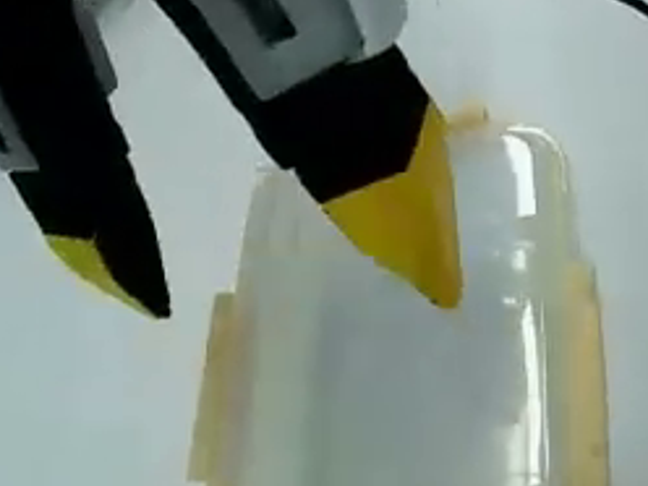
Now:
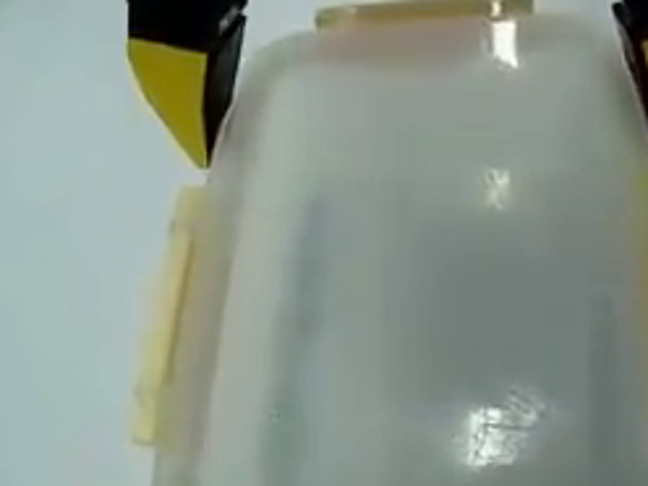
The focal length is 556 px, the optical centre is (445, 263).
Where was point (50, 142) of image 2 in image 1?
[60, 407]
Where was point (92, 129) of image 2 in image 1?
[96, 404]
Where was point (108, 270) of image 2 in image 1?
out of view
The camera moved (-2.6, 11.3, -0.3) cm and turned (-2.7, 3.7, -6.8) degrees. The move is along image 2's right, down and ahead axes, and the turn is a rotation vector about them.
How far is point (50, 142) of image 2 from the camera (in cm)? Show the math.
Same point in image 1: (60, 407)
Lens distortion: too large to triangulate
Depth by eye ≈ 25.1 cm
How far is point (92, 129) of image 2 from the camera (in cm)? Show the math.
Same point in image 1: (96, 404)
Lens distortion: too large to triangulate
Depth by eye ≈ 24.7 cm
